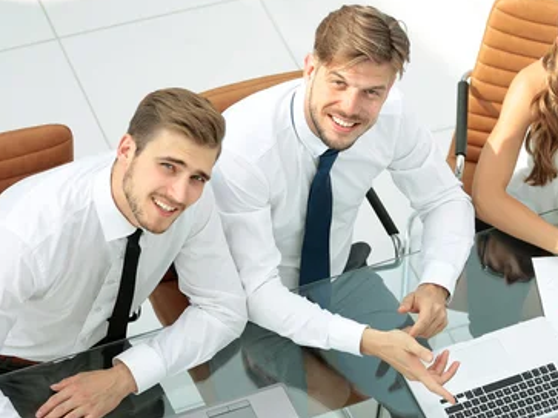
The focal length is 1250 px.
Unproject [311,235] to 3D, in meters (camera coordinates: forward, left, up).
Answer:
(3.04, -0.08, -0.07)

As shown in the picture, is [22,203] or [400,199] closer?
[22,203]

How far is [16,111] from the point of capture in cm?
432

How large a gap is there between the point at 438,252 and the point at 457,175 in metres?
0.54

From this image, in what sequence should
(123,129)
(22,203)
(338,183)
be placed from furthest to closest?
1. (123,129)
2. (338,183)
3. (22,203)

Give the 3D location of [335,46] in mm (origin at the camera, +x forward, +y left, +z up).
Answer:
(2709, -124, 353)

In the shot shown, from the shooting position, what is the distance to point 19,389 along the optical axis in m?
2.61

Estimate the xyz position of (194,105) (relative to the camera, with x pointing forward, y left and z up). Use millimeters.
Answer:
(2515, 170, 209)

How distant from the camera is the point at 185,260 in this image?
2.79 m

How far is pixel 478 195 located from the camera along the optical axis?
3186mm

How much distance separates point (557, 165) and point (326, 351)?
93 cm

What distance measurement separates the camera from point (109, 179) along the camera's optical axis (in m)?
2.60

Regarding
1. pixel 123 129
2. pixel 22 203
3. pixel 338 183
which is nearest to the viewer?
pixel 22 203

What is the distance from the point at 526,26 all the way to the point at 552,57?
32 centimetres

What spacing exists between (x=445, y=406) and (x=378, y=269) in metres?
0.42

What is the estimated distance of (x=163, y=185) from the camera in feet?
8.21

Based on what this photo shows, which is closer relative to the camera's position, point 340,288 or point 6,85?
point 340,288

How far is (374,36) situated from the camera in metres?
2.68

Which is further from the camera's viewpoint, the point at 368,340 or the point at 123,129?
the point at 123,129

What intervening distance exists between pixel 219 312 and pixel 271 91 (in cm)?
56

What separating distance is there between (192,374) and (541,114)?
114 centimetres

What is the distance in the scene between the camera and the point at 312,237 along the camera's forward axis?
305 centimetres

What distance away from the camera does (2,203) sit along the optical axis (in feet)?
8.73
